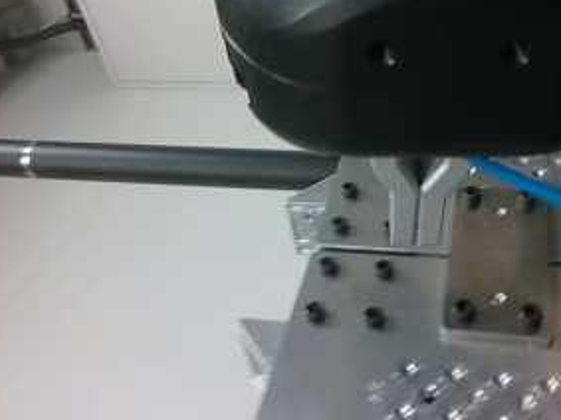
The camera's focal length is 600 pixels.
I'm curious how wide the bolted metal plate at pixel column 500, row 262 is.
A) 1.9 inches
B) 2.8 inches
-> A
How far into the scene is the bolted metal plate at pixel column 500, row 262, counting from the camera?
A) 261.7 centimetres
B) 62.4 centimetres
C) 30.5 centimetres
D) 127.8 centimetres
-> C
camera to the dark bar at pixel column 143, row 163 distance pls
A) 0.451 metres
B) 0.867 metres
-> A
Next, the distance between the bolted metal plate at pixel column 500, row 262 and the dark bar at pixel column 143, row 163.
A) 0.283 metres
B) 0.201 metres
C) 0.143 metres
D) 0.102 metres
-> A
